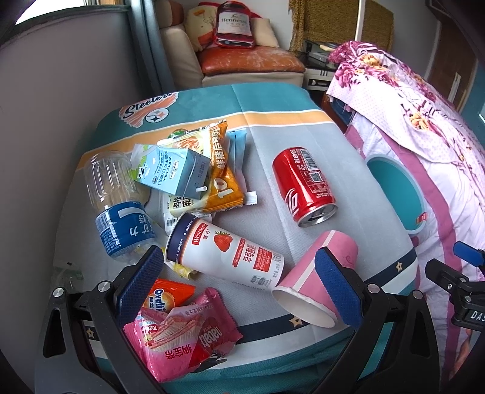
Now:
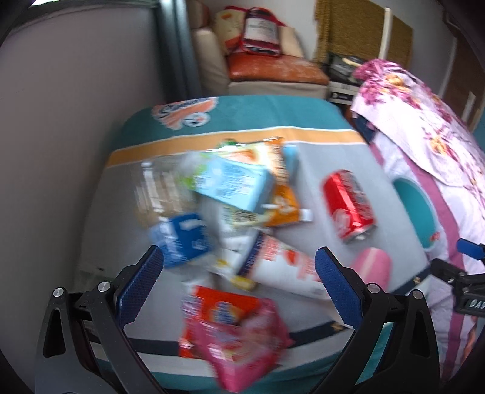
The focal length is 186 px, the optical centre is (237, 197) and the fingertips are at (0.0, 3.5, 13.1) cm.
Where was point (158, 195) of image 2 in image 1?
[103, 186]
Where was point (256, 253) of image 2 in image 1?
[185, 238]
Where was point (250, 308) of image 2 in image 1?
[186, 296]
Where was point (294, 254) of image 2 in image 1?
[226, 238]
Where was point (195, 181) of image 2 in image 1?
[139, 172]
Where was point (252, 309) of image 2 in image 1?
[189, 297]
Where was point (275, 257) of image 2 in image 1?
[204, 241]
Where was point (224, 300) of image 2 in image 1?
[162, 288]
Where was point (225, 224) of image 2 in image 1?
[168, 212]
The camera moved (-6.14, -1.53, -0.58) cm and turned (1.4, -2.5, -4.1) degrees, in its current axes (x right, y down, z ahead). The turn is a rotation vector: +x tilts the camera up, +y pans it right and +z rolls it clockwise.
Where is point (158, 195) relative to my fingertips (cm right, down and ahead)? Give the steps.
Same point in image 1: (103, 186)
Lens distortion: too large to triangulate
Depth by eye: about 18.4 cm
Right of the camera: about -8.3 cm
Down from the camera: about -0.2 cm
Offset = (right, down, depth) - fingertips = (-8.3, -0.2, 18.4) - (0.0, 3.5, 13.1) = (-8.3, -3.7, 5.3) cm
Between the fingers? no
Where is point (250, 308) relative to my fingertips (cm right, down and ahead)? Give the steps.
Same point in image 1: (186, 296)
Lens distortion: too large to triangulate
Depth by eye: about 15.9 cm
Right of the camera: about 1.3 cm
Down from the camera: about 10.9 cm
Offset = (right, down, depth) - fingertips = (1.3, 10.9, 15.9) - (0.0, 3.5, 13.1) = (1.3, 7.4, 2.8) cm
Between the fingers? no
